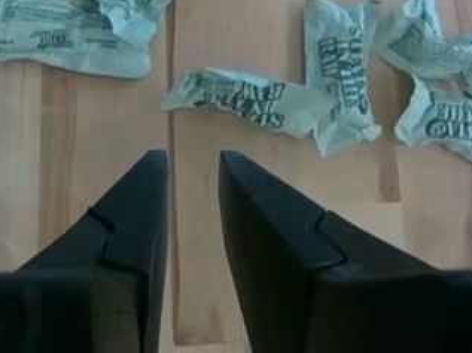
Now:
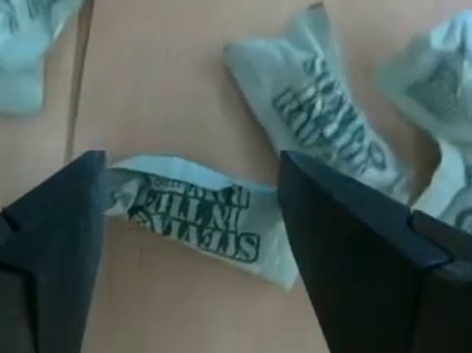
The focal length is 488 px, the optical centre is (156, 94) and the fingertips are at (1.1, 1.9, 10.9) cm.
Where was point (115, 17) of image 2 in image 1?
[190, 4]
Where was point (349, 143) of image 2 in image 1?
[352, 85]
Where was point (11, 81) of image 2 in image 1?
[130, 55]
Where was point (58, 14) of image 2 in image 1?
[156, 6]
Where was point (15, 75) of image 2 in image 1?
[134, 50]
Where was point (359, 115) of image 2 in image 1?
[364, 71]
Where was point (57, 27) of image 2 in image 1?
[159, 15]
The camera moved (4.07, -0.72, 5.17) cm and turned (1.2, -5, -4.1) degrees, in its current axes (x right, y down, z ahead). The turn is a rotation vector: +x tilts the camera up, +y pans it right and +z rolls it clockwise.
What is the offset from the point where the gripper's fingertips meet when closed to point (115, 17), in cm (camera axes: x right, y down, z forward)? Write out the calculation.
Match in image 1: (190, 4)
Lens distortion: small
Corrected for the turn = (190, 4) rotated by (-1.2, 5, 4.1) degrees = (239, 18)
Shift in x = 239 - 115 = 124 px
Pixels from centre = 239 - 156 = 83 px
Depth = (focal length * move right - pixels from centre * move ahead) / shift = (488 * 4.07 - 83 * 5.17) / 124 = (1986.16 - 429.11) / 124 = 1557.05 / 124 = 12.6 cm
Right of the camera = (x - centre x) * depth / focal length = (115 - 156) * 12.6 / 488 = -1.1 cm
Down from the camera = (y - centre y) * depth / focal length = (17 - 94) * 12.6 / 488 = -2.0 cm
From the fingertips = (right, down, depth) - fingertips = (-1.1, -2.0, 12.6) - (1.1, 1.9, 10.9) = (-2.2, -3.9, 1.7) cm
Between the fingers? no
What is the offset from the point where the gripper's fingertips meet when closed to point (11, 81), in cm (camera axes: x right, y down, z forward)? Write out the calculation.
Match in image 1: (130, 55)
Lens distortion: small
Corrected for the turn = (130, 55) rotated by (-1.2, 5, 4.1) degrees = (175, 65)
Shift in x = 175 - 11 = 164 px
Pixels from centre = 175 - 156 = 19 px
Depth = (focal length * move right - pixels from centre * move ahead) / shift = (488 * 4.07 - 19 * 5.17) / 164 = (1986.16 - 98.23) / 164 = 1887.93 / 164 = 11.5 cm
Right of the camera = (x - centre x) * depth / focal length = (11 - 156) * 11.5 / 488 = -3.4 cm
Down from the camera = (y - centre y) * depth / focal length = (81 - 94) * 11.5 / 488 = -0.3 cm
From the fingertips = (right, down, depth) - fingertips = (-3.4, -0.3, 11.5) - (1.1, 1.9, 10.9) = (-4.5, -2.2, 0.6) cm
Between the fingers? no
